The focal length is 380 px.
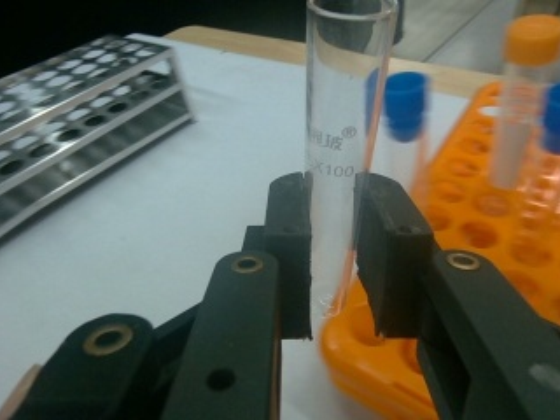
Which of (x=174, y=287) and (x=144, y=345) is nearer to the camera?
(x=144, y=345)

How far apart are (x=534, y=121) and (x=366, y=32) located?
0.138m

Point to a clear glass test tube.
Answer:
(345, 132)

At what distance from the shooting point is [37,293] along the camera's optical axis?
0.255 m

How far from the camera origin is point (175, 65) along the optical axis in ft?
1.134

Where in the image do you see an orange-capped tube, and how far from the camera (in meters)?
(534,41), 0.135 meters

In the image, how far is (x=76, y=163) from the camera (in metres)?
0.314

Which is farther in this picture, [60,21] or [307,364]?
[60,21]

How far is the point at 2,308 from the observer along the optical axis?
0.250m

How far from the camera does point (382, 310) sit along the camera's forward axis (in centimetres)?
8.1

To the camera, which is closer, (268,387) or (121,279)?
(268,387)

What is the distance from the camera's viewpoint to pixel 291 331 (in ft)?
0.271

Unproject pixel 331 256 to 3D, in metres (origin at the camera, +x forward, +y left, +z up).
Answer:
(0.095, -0.013, -0.012)

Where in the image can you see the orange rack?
(494,263)

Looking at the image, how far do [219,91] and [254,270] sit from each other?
0.385 m

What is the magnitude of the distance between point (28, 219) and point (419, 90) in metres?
0.312

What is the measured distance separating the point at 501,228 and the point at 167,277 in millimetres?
195

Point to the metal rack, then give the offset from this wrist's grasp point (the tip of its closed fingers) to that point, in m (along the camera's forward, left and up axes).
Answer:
(30,139), offset (0.190, 0.206, 0.061)

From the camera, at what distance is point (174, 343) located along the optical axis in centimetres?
6.8

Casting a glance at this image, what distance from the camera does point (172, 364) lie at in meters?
0.066

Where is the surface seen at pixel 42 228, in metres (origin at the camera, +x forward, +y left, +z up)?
(0.300, 0.180, -0.014)
